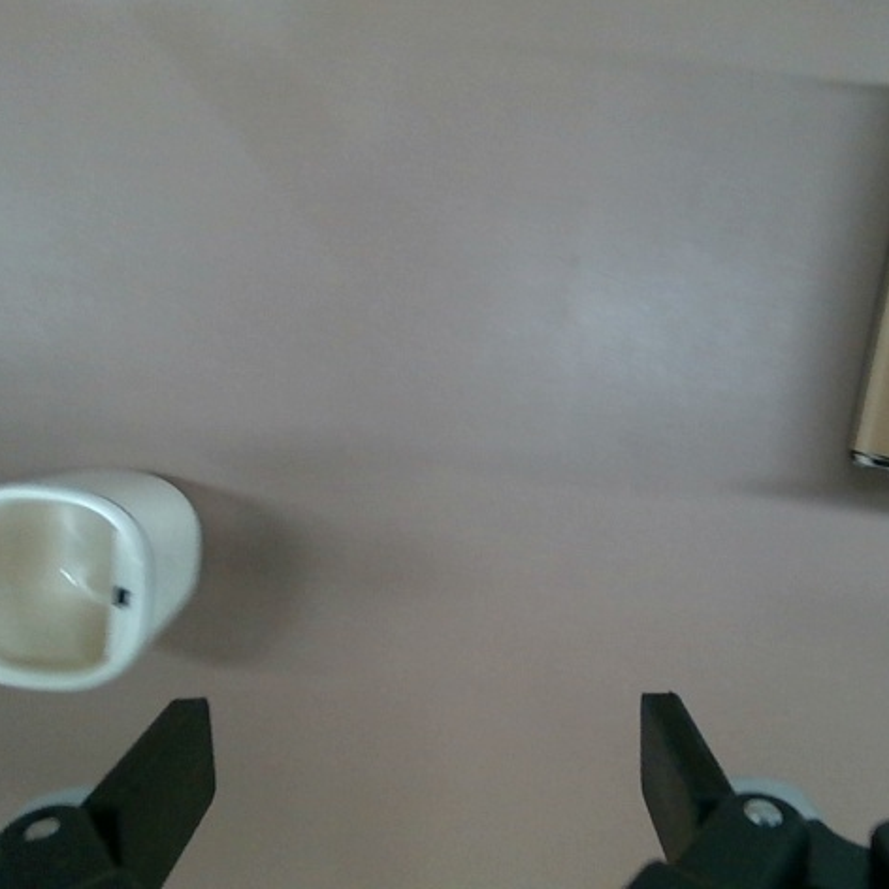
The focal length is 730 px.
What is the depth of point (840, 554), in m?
0.61
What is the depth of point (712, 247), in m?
0.58
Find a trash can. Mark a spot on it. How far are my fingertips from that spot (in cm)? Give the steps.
Where the fingertips would meet: at (433, 687), depth ≈ 15.5 cm
Trash can: at (46, 579), depth ≈ 54.9 cm
Forward = object depth - fingertip depth = 54.9 - 15.5 = 39.4 cm
Right of the fingertips ≈ -32.1 cm
Down from the fingertips ≈ 5.4 cm
Total distance = sqrt(forward^2 + right^2 + down^2) = sqrt(39.4^2 + (-32.1)^2 + 5.4^2) = 51.1 cm
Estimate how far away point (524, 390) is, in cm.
58.8
